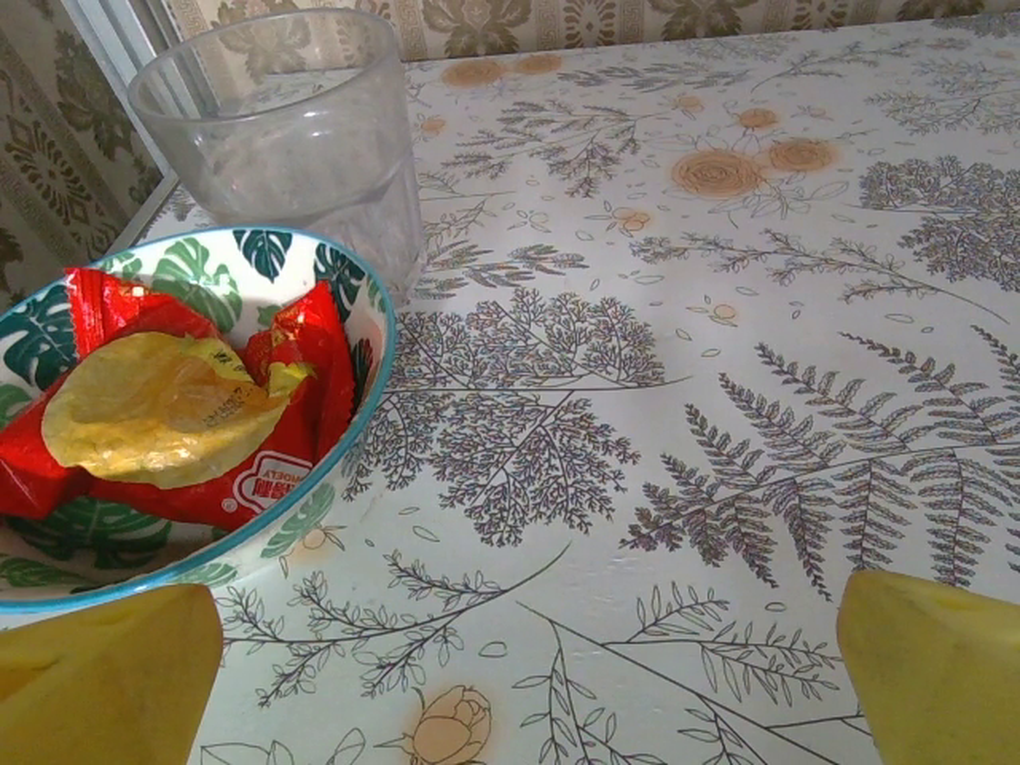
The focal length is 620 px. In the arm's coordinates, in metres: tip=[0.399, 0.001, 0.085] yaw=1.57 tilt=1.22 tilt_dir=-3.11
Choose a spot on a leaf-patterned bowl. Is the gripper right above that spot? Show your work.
Leaf-patterned bowl: at (98, 550)
Spot straight below the gripper: (554, 734)
Error right in the picture ≈ -0.120 m
Error up in the picture ≈ 0.043 m
Picture right, in the arm's axes = (cos(yaw), sin(yaw)) = (cos(1.57), sin(1.57)) = (0.001, 1.000)
Picture up, in the arm's axes = (-sin(yaw), cos(yaw)) = (-1.000, 0.001)
Move = error right × picture right + error up × picture up = -0.120 × (0.001, 1.000) + 0.043 × (-1.000, 0.001) = (-0.043, -0.120) m
Target = tip + move = (0.399, 0.001) + (-0.043, -0.120) = (0.356, -0.119) m
Distance to move = √((-0.043)² + (-0.120)²) = 0.127 m
Lined up (within 0.02 m)? 0.127 ≥ 0.02, so no
